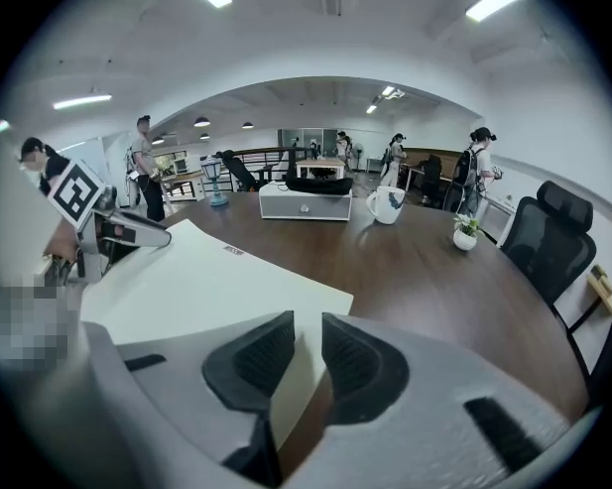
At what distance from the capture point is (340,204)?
37.0cm

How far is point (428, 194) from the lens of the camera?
2350 mm

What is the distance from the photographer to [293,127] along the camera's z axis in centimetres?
391.4

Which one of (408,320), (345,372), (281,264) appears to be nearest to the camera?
(345,372)

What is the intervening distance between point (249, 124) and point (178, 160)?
3.094 m

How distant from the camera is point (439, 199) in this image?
7.320 ft

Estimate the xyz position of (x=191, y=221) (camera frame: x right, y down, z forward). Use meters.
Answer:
(-0.372, -0.072, 0.416)

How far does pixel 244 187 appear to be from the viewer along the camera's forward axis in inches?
78.12

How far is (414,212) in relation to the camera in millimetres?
464

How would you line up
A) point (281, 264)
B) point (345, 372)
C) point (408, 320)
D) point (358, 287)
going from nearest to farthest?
point (345, 372), point (408, 320), point (358, 287), point (281, 264)

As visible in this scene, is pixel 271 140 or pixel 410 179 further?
pixel 271 140

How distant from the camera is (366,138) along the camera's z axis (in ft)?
13.478

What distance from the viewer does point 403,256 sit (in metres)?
0.274

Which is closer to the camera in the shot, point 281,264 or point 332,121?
point 281,264

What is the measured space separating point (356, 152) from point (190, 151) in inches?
223.11

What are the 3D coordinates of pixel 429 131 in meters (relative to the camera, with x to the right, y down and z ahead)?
(3.227, -2.923, 2.598)

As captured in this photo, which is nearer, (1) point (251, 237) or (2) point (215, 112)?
(1) point (251, 237)

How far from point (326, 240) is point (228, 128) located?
5.590 m

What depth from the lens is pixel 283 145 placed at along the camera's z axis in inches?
162.57

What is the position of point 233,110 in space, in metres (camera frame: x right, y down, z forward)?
(-2.282, -4.165, 3.422)

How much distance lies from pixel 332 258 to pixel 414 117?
5.639 metres

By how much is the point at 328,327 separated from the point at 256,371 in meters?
0.053

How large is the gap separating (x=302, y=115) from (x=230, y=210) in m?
5.015
